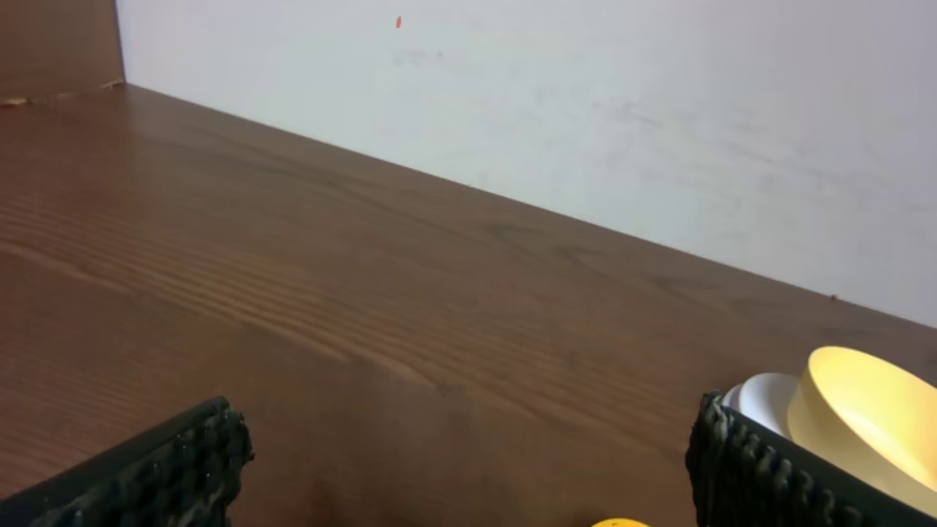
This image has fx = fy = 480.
Input: In this wrist-cam shot, is the bowl at (864, 407) on the left or the right side of the fingers? Tell me briefly.
Output: Hmm, right.
Input: What advance is still needed to bring the fingertips level with the bowl at (864, 407)? Tell me briefly.
Output: About 6.9 in along the axis.
